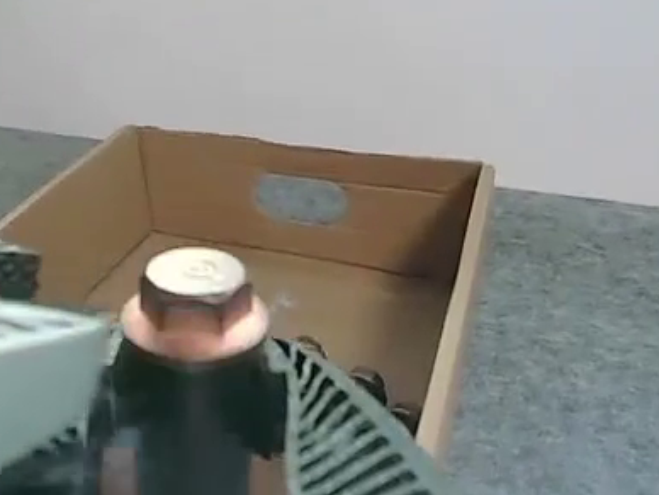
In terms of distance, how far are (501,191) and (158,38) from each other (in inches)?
9.30

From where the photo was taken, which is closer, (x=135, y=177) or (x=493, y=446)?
(x=493, y=446)

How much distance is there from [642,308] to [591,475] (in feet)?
0.380

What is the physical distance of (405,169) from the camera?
36.3cm

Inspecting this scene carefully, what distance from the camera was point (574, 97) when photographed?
42.6cm

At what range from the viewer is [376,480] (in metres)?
0.089

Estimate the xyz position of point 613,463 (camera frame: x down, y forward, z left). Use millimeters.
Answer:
(79, 296, -105)

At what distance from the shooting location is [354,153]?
1.208 ft

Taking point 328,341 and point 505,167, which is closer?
point 328,341

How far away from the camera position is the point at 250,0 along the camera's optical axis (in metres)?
0.447

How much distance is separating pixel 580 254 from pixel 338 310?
14.0cm

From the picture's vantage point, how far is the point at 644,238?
433 mm

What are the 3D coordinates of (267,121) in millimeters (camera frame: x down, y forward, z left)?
(-81, 487, 40)

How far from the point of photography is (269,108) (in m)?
0.481

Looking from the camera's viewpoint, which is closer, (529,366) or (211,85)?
(529,366)

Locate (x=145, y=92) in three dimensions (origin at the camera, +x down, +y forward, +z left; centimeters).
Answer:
(-10.3, 50.1, 12.3)

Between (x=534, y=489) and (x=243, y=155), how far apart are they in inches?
8.04

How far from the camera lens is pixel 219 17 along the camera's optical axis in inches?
18.02

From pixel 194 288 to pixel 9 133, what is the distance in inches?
20.31

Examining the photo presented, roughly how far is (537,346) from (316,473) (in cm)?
28.2

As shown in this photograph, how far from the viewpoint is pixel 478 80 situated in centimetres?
43.6
